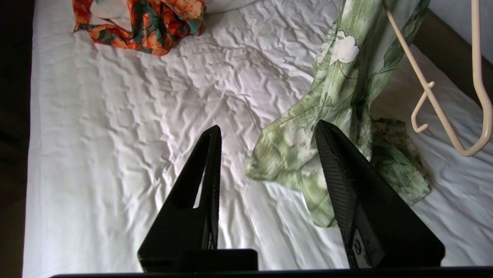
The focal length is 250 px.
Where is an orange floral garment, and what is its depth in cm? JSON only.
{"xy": [166, 19], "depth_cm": 74.6}
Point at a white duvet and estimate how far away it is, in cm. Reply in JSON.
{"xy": [127, 103], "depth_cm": 70.0}
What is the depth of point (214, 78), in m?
0.74
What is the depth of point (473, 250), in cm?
49.7
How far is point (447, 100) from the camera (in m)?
0.66
